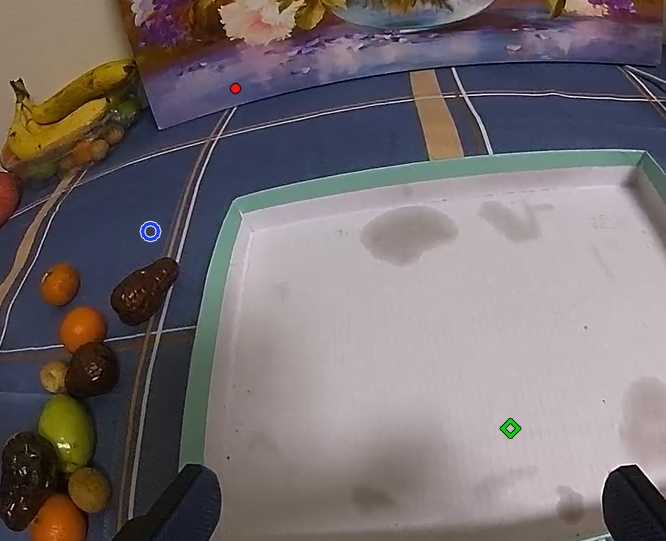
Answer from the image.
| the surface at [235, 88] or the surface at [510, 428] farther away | the surface at [235, 88] |
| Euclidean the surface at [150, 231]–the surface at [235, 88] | 20.2 centimeters |
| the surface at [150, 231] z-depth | 36.1 centimeters |
